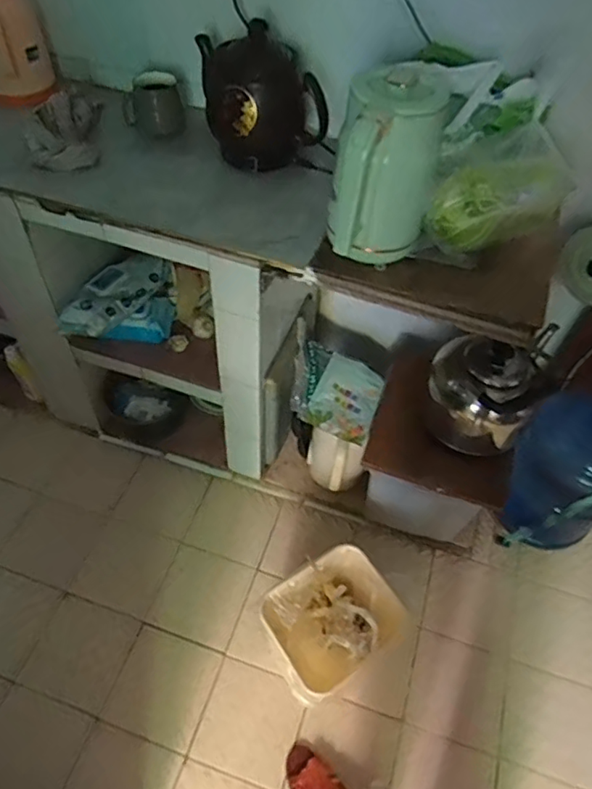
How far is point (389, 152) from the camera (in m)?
0.742
